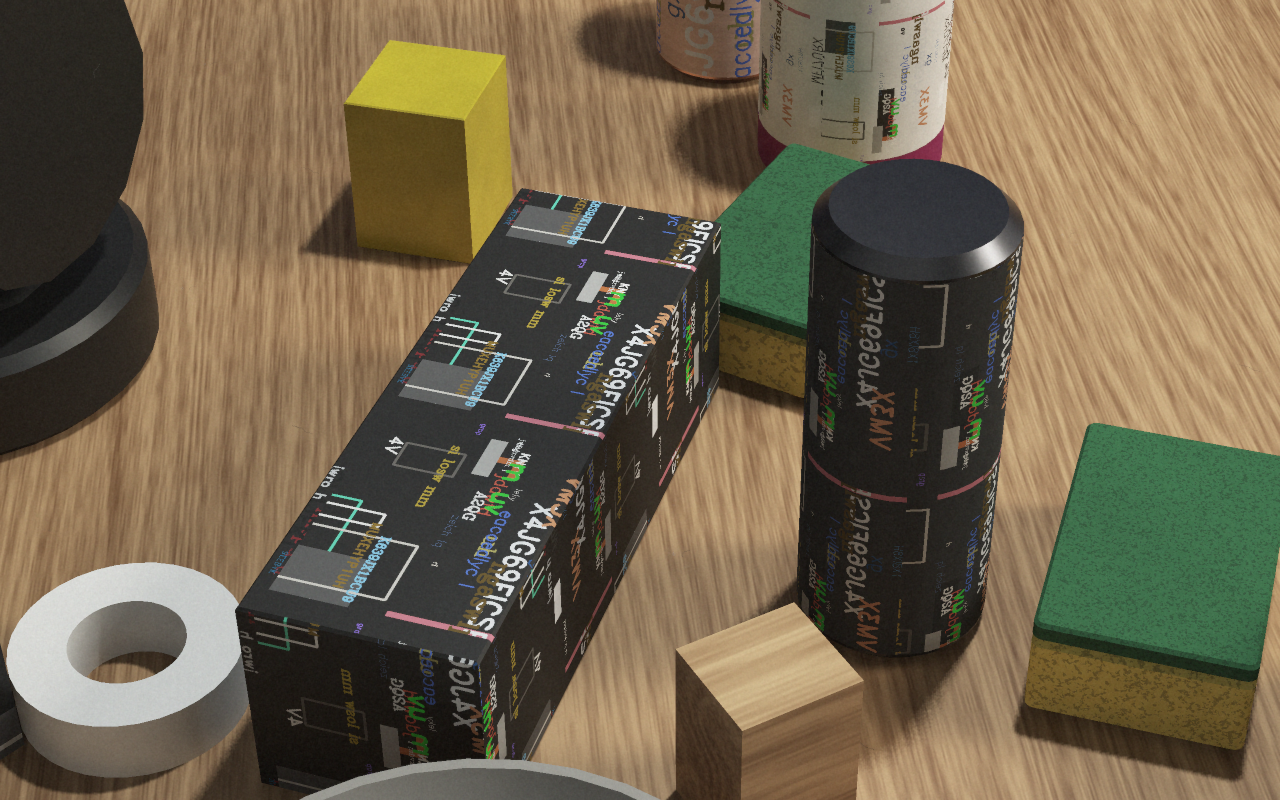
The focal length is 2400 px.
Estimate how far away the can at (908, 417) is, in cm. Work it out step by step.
Actual span ≈ 13.8 cm
Edge pixels: (897, 656), (920, 159)
Span in pixels = √((920 - 897)² + (656 - 159)²) = 498 px
Depth = focal length × actual span / span in pixels = 2400 × 13.8 / 498 = 66.5 cm
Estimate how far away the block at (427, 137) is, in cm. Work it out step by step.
Actual span ≈ 7.2 cm
Edge pixels: (423, 44), (433, 257)
Span in pixels = √((433 - 423)² + (257 - 44)²) = 213 px
Depth = focal length × actual span / span in pixels = 2400 × 7.2 / 213 = 81.1 cm
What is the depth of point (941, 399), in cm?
60.5
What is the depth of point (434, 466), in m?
0.633
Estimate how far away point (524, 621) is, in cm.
60.4
